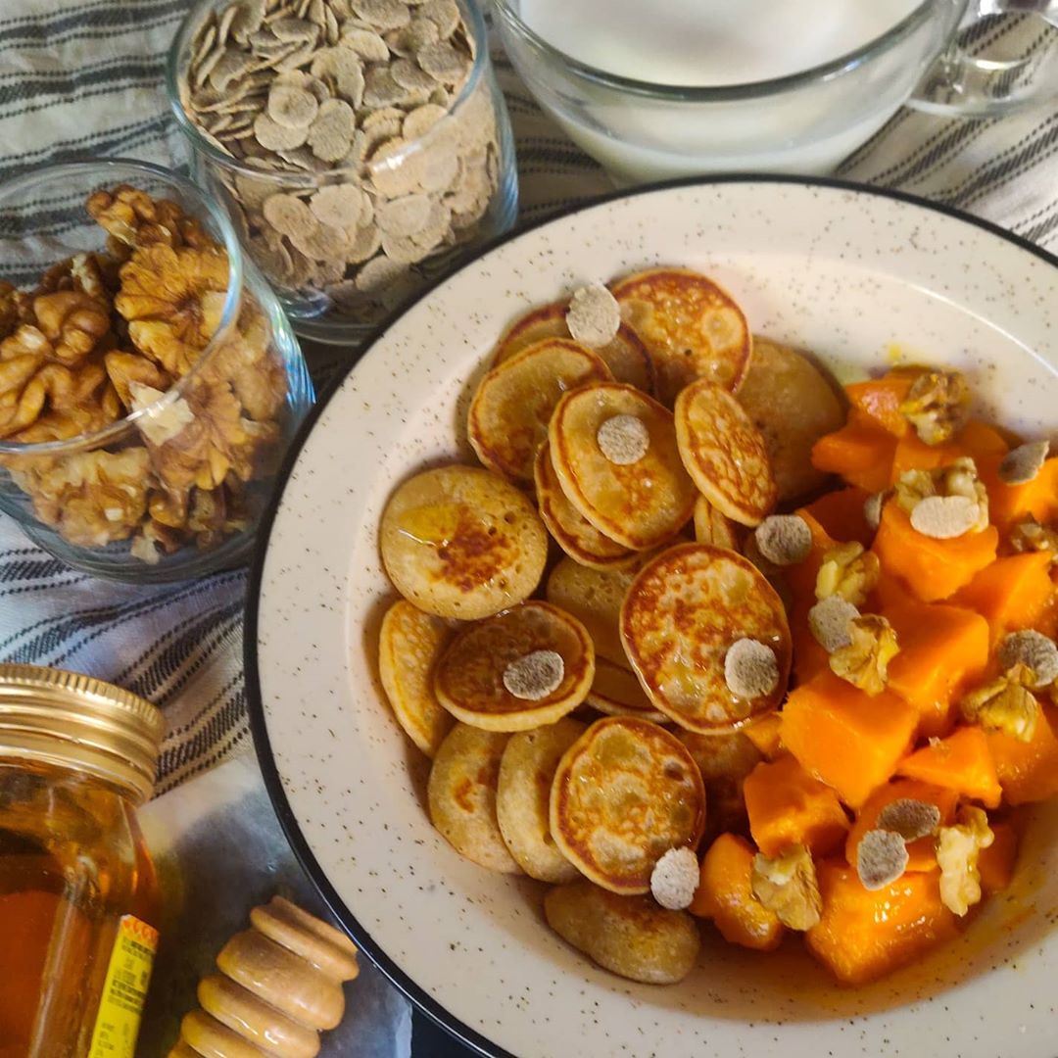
the mini pancake at (701, 633) depth (inches) = 14.7
the mini pancake at (701, 633) breadth (inches) = 1.4
the cereal flake at (944, 516) end-to-end length (inches) = 0.6
breadth of the walnut piece at (91, 494) (inches) = 0.9
approx. length of the walnut half at (963, 858) (inches) = 0.9
true distance the walnut piece at (91, 494) to the walnut half at (963, 858) (inches) = 8.2
